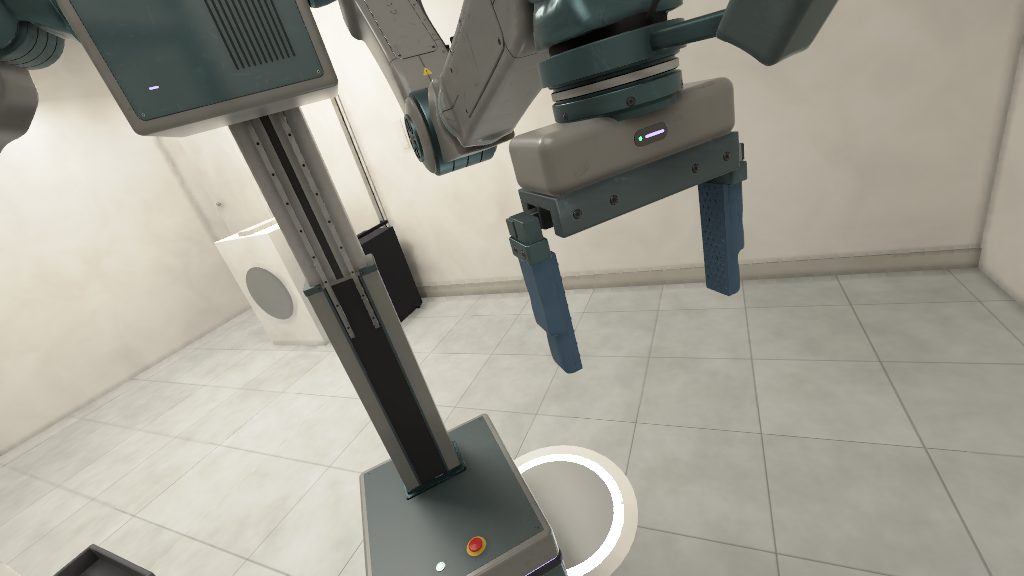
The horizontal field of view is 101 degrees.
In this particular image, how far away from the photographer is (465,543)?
102.0 centimetres

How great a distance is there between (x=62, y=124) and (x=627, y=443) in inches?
167.21

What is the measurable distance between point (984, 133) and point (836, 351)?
3.377ft

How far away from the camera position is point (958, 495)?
42.22 inches

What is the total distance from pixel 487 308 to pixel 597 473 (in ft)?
4.893

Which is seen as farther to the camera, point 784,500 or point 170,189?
point 170,189

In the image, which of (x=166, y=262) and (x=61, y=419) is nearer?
(x=61, y=419)

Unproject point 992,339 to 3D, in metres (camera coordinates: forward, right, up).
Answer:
(1.479, 1.672, -0.179)

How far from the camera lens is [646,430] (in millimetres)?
1518

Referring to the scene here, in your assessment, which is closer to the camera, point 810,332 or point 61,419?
point 810,332

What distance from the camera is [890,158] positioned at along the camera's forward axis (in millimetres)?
1789

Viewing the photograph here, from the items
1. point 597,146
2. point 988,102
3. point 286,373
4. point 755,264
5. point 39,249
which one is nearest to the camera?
point 597,146

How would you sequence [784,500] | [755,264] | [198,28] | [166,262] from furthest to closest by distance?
[166,262]
[755,264]
[784,500]
[198,28]

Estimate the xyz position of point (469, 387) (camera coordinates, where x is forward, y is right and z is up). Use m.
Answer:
(2.028, -0.203, -0.475)

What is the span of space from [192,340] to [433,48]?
4159mm

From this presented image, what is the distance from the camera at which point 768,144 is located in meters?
1.928

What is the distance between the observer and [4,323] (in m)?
2.715

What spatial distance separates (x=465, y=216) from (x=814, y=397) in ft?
6.646

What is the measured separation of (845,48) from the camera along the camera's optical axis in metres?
1.680

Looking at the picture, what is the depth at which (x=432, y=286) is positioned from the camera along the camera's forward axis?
311.5cm

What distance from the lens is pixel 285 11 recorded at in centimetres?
61.4

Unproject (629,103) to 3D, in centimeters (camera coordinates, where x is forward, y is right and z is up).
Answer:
(18.8, 5.2, 8.2)

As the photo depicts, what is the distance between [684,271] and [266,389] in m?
2.530
